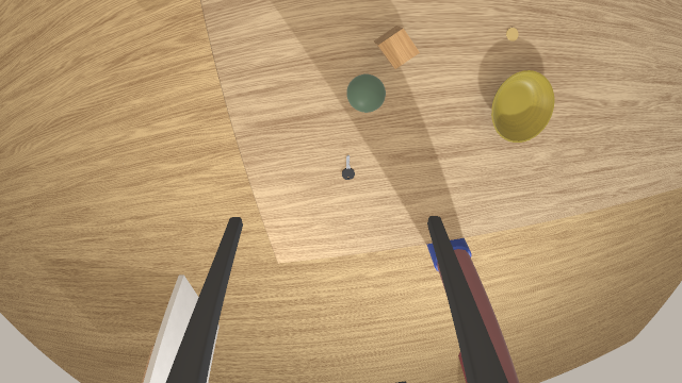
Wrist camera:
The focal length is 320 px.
<question>Is the distance from the camera to the ball at [366, 93] smaller than the distance from the camera to the bowl at [522, 106]?</question>
<answer>yes</answer>
<question>Is the distance from the camera to pixel [75, 101] smaller than the distance from the camera to the block at [396, 46]?</question>
<answer>no</answer>
<question>Is the distance from the camera to pixel [380, 11] smaller than the distance from the camera to pixel [674, 110]?</question>
<answer>yes</answer>
<question>Is the distance from the camera to pixel [58, 249] smaller than the distance from the camera to pixel [509, 202]?</question>
<answer>no</answer>
<question>Is the distance from the camera to the coin at [512, 34] smaller than the distance from the camera to pixel [638, 206]?</question>
<answer>yes</answer>
<question>Give the depth of the key at [347, 170] relative to the camera. Measure in centimetres. Round it. Digits only.</question>
<answer>55</answer>
